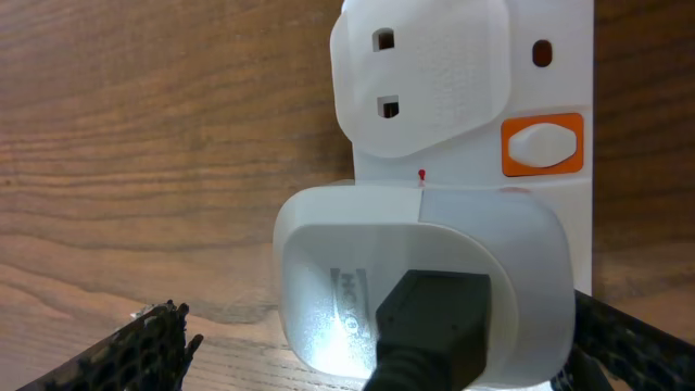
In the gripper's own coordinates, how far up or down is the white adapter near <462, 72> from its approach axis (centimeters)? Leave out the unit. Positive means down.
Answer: -6.2
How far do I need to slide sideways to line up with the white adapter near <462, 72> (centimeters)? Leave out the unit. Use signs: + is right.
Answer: 3.1
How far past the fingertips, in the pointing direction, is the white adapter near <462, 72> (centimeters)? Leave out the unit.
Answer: 2.5
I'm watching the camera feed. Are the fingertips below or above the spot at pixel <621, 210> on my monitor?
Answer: below
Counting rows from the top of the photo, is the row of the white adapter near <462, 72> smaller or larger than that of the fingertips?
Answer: smaller
